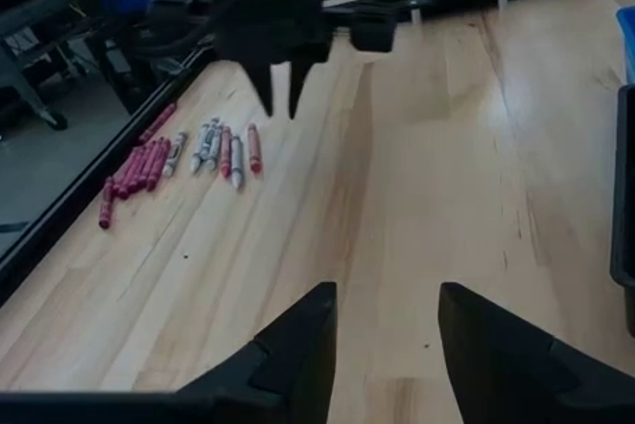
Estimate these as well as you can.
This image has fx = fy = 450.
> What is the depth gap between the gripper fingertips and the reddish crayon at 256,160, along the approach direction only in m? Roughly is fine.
0.30
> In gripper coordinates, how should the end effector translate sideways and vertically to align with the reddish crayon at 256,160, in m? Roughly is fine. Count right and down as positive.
-0.10, 0.03
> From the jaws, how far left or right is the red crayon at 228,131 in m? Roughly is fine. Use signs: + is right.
-0.14
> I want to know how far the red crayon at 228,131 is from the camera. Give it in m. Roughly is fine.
0.46
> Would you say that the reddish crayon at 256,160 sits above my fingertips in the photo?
yes
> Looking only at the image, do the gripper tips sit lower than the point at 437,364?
no
